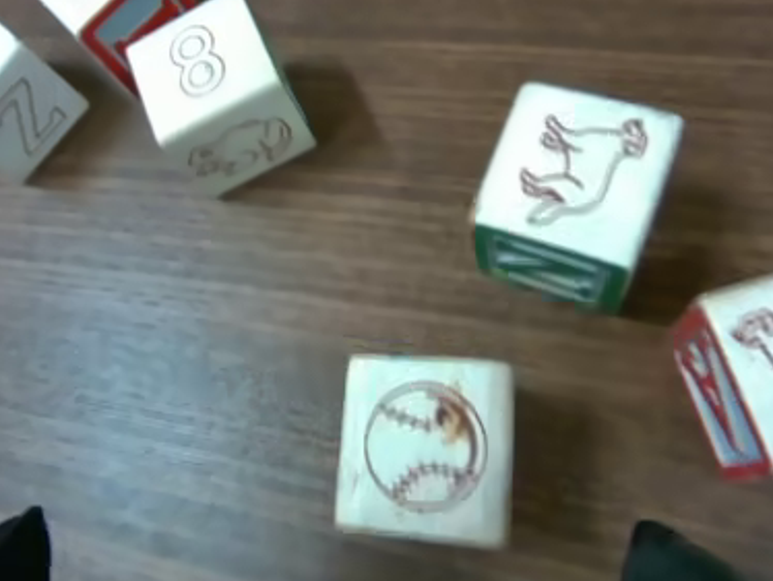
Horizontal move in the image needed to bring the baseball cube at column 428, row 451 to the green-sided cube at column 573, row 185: right.
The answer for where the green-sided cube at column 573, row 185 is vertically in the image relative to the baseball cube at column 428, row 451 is up.
